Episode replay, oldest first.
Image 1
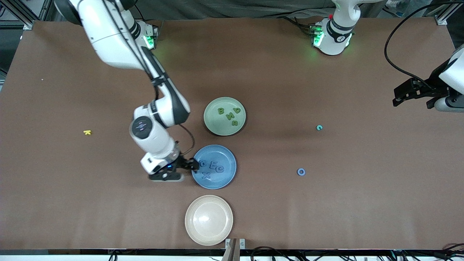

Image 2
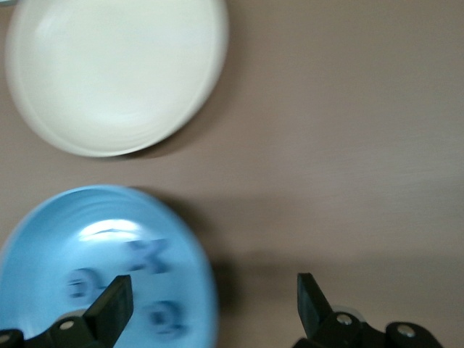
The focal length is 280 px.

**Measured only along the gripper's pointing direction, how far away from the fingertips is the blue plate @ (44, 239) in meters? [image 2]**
0.084 meters.

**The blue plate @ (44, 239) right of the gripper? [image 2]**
nope

